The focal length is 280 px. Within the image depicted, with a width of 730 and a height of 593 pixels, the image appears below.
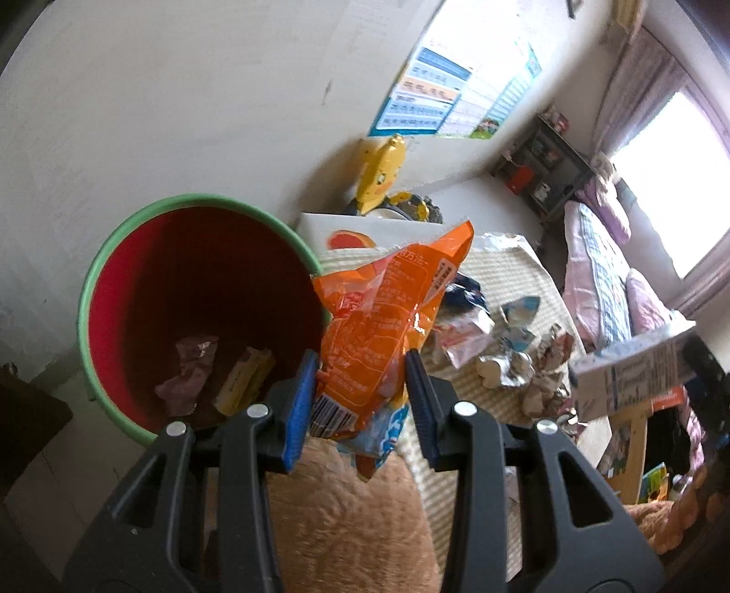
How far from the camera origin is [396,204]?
92.5cm

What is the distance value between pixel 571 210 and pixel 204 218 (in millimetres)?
2077

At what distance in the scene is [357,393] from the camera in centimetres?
10.4

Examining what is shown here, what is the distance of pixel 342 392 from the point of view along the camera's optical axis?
0.105m

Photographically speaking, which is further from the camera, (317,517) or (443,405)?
(317,517)

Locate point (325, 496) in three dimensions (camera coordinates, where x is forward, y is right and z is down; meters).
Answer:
(0.130, -0.022, 0.122)

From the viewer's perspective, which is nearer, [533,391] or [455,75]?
[533,391]

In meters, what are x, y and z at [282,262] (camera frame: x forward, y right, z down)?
(0.285, -0.084, -0.026)

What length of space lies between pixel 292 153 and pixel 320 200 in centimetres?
24.1

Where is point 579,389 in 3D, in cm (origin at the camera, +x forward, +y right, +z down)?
(12.5, 13.2, 6.3)

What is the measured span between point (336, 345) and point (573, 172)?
2818 mm

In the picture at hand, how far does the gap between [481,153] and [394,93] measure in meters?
1.233

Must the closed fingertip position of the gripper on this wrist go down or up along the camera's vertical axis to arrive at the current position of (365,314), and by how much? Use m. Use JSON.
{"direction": "up", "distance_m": 0.023}

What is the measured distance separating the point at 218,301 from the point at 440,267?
11.99 inches

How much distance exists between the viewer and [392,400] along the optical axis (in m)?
0.107

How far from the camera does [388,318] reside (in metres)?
0.118

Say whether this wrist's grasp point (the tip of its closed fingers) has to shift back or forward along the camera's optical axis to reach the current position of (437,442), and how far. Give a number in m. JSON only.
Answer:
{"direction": "back", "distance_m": 0.065}

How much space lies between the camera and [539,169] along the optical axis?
2004 millimetres

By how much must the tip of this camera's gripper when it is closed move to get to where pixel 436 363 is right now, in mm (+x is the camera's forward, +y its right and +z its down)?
(164, 81, 50)

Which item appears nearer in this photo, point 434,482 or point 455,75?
point 434,482

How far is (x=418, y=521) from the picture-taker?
5.39 inches

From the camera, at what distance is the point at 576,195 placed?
5.607 ft

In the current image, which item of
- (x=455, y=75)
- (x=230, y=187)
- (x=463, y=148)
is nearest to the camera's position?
(x=230, y=187)

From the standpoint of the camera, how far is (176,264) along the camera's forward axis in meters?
0.277

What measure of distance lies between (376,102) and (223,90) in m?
0.383

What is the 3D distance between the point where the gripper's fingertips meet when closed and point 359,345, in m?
0.021

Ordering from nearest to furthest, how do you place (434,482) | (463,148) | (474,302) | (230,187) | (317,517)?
(317,517) < (434,482) < (474,302) < (230,187) < (463,148)
